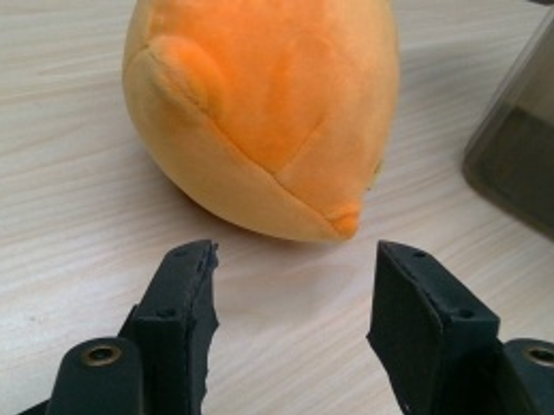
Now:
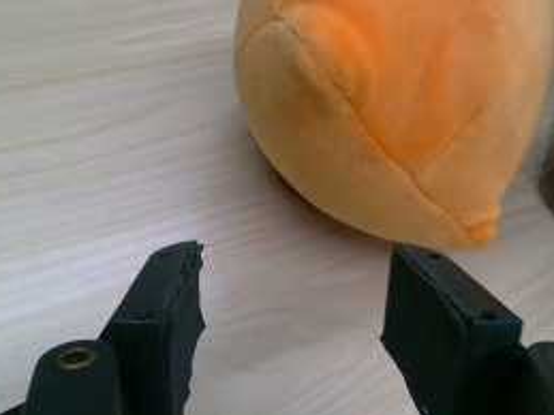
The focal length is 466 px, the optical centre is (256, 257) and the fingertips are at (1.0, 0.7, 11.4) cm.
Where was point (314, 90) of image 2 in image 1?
[173, 103]
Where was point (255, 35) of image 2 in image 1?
[133, 61]
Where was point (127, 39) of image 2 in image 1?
[44, 70]
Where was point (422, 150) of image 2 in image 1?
[278, 153]
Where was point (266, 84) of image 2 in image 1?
[141, 101]
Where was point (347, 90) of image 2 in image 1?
[200, 103]
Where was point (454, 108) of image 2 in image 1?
[300, 117]
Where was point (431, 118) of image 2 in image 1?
[280, 126]
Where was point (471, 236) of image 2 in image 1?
[336, 227]
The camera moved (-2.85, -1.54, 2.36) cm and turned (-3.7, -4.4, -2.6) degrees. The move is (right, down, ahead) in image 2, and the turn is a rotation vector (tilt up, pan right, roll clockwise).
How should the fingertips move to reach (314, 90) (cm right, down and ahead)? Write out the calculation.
Match in image 1: (173, 103)
Lens distortion: small
Without the rotation = (173, 103) rotated by (3.7, 4.4, 2.6) degrees = (216, 68)
Parallax in x = 216 - 314 = -98 px
Pixels from centre = 216 - 256 = -40 px
Depth = (focal length * move right - pixels from centre * move ahead) / parallax = (466 * (-2.85) - (-40) * 2.36) / (-98) = (-1328.1 - (-94.4)) / (-98) = -1233.7 / (-98) = 12.6 cm
Right of the camera = (x - centre x) * depth / focal length = (314 - 256) * 12.6 / 466 = 1.6 cm
Down from the camera = (y - centre y) * depth / focal length = (90 - 257) * 12.6 / 466 = -4.5 cm
From the fingertips = (right, down, depth) - fingertips = (1.6, -4.5, 12.6) - (1.0, 0.7, 11.4) = (0.6, -5.2, 1.2) cm
Between the fingers? no
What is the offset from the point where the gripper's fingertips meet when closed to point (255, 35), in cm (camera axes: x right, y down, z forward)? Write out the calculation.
Match in image 1: (133, 61)
Lens distortion: small
Without the rotation = (133, 61) rotated by (3.7, 4.4, 2.6) degrees = (177, 23)
Parallax in x = 177 - 255 = -78 px
Pixels from centre = 177 - 256 = -79 px
Depth = (focal length * move right - pixels from centre * move ahead) / parallax = (466 * (-2.85) - (-79) * 2.36) / (-78) = (-1328.1 - (-186.44)) / (-78) = -1141.66 / (-78) = 14.6 cm
Right of the camera = (x - centre x) * depth / focal length = (255 - 256) * 14.6 / 466 = 0.0 cm
Down from the camera = (y - centre y) * depth / focal length = (35 - 257) * 14.6 / 466 = -7.0 cm
From the fingertips = (right, down, depth) - fingertips = (0.0, -7.0, 14.6) - (1.0, 0.7, 11.4) = (-1.0, -7.7, 3.2) cm
Between the fingers? no
